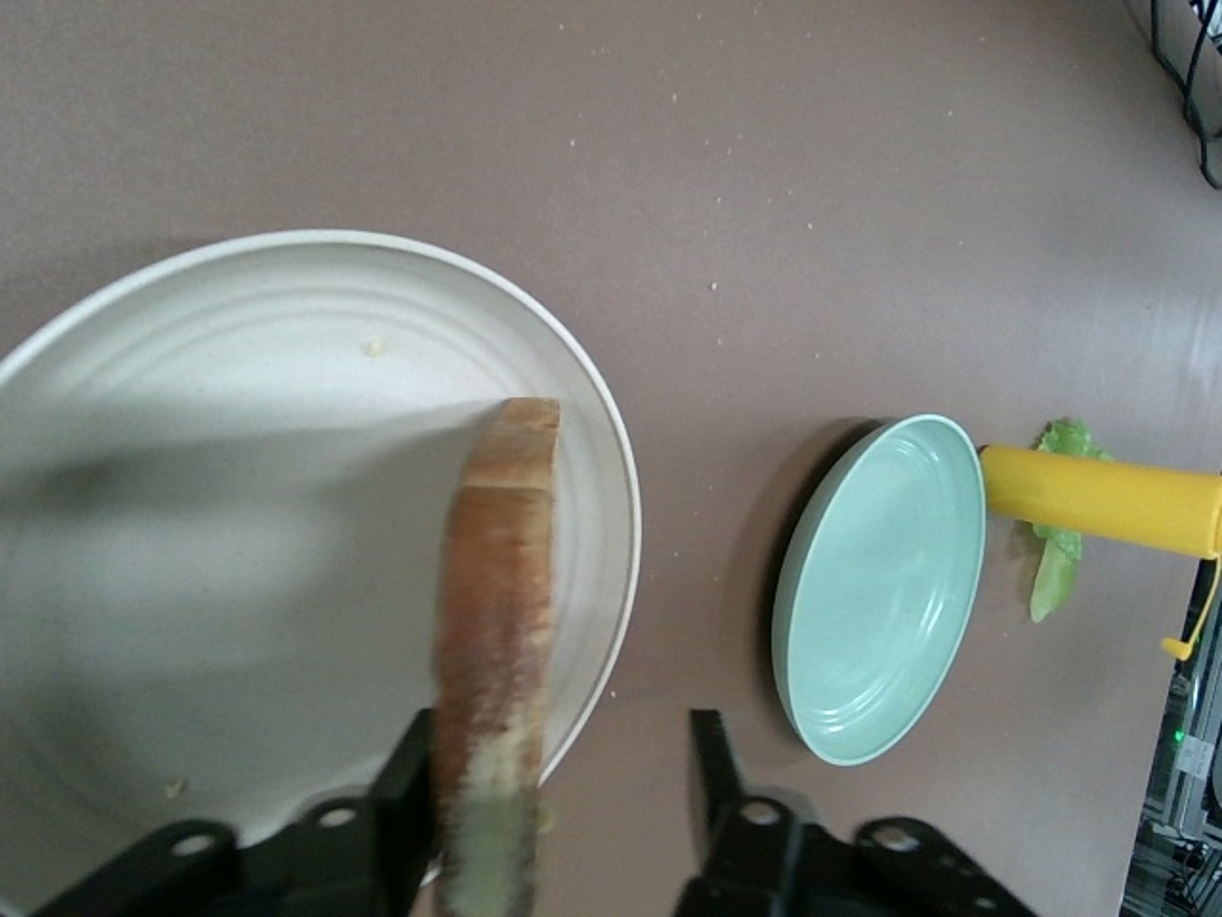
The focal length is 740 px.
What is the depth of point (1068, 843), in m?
0.87
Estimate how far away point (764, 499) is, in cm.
36.2
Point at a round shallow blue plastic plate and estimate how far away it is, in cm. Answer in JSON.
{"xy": [881, 574], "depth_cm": 44.0}
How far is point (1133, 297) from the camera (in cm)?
66.4
